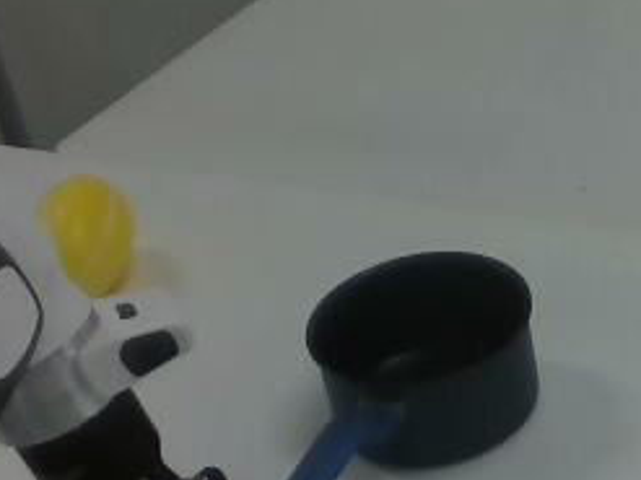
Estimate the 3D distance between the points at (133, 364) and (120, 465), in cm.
6.4
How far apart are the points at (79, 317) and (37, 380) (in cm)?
4.5
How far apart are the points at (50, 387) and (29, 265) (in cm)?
7.1
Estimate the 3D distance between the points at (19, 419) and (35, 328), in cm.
8.3
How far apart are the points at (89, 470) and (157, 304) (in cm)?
10.4
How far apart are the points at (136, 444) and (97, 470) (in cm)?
2.8
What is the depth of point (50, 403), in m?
0.889
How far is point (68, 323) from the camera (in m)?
0.890
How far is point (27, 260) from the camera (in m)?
0.864
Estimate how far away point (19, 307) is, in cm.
82.4
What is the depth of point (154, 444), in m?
0.953
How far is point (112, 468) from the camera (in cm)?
92.6
